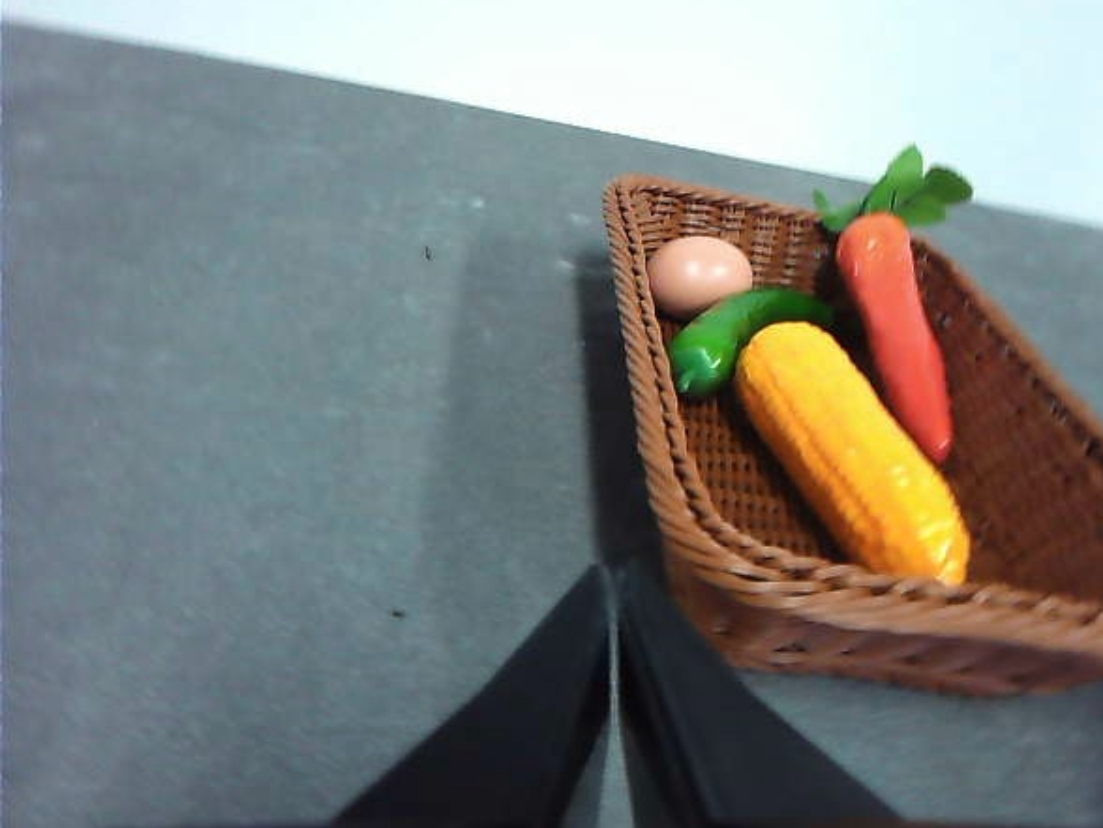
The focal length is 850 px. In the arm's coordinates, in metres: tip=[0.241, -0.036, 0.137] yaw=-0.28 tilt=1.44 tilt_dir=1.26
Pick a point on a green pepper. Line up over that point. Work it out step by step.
Green pepper: at (736, 333)
Going straight down, the gripper lands: below the image
Gap right in the image ≈ 0.070 m
Gap up in the image ≈ 0.251 m
Image right, in the arm's axes = (cos(yaw), sin(yaw)) = (cos(-0.28), sin(-0.28)) = (0.961, -0.276)
Image up, in the arm's axes = (-sin(yaw), cos(yaw)) = (0.276, 0.961)
Move = gap right · image right + gap up · image up = 0.070 · (0.961, -0.276) + 0.251 · (0.276, 0.961) = (0.137, 0.222) m
New position = tip + move = (0.241, -0.036) + (0.137, 0.222) = (0.378, 0.186) m
Distance to move = √(0.137² + 0.222²) = 0.261 m
Lined up to begin with (within 0.02 m)? 0.261 ≥ 0.02, so no
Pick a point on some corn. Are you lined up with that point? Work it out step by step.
Corn: at (854, 451)
Going straight down, the gripper lands: below the image
Gap right in the image ≈ 0.100 m
Gap up in the image ≈ 0.159 m
Image right, in the arm's axes = (cos(yaw), sin(yaw)) = (cos(-0.28), sin(-0.28)) = (0.961, -0.276)
Image up, in the arm's axes = (-sin(yaw), cos(yaw)) = (0.276, 0.961)
Move = gap right · image right + gap up · image up = 0.100 · (0.961, -0.276) + 0.159 · (0.276, 0.961) = (0.140, 0.125) m
New position = tip + move = (0.241, -0.036) + (0.140, 0.125) = (0.381, 0.089) m
Distance to move = √(0.140² + 0.125²) = 0.188 m
Lined up (within 0.02 m)? 0.188 ≥ 0.02, so no
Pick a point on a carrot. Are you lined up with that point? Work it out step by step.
Carrot: at (899, 329)
Going straight down, the gripper lands: below the image
Gap right in the image ≈ 0.154 m
Gap up in the image ≈ 0.279 m
Image right, in the arm's axes = (cos(yaw), sin(yaw)) = (cos(-0.28), sin(-0.28)) = (0.961, -0.276)
Image up, in the arm's axes = (-sin(yaw), cos(yaw)) = (0.276, 0.961)
Move = gap right · image right + gap up · image up = 0.154 · (0.961, -0.276) + 0.279 · (0.276, 0.961) = (0.225, 0.226) m
New position = tip + move = (0.241, -0.036) + (0.225, 0.226) = (0.466, 0.190) m
Distance to move = √(0.225² + 0.226²) = 0.319 m
Lined up (within 0.02 m)? 0.319 ≥ 0.02, so no
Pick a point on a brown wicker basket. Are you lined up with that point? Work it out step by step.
Brown wicker basket: at (1051, 496)
Going straight down, the gripper lands: below the image
Gap right in the image ≈ 0.192 m
Gap up in the image ≈ 0.179 m
Image right, in the arm's axes = (cos(yaw), sin(yaw)) = (cos(-0.28), sin(-0.28)) = (0.961, -0.276)
Image up, in the arm's axes = (-sin(yaw), cos(yaw)) = (0.276, 0.961)
Move = gap right · image right + gap up · image up = 0.192 · (0.961, -0.276) + 0.179 · (0.276, 0.961) = (0.234, 0.119) m
New position = tip + move = (0.241, -0.036) + (0.234, 0.119) = (0.475, 0.083) m
Distance to move = √(0.234² + 0.119²) = 0.263 m
Lined up (within 0.02 m)? 0.263 ≥ 0.02, so no
